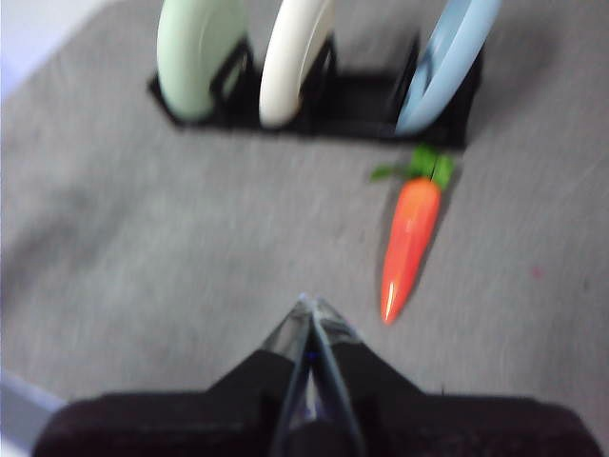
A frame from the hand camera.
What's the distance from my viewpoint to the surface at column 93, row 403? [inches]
~2.2in
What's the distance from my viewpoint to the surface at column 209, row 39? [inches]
~18.8in
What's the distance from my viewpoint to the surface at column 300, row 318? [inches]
~4.5in
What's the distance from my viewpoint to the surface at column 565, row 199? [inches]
~15.5in
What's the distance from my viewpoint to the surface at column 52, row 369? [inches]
~17.2in
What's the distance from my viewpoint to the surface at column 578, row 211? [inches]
~15.2in
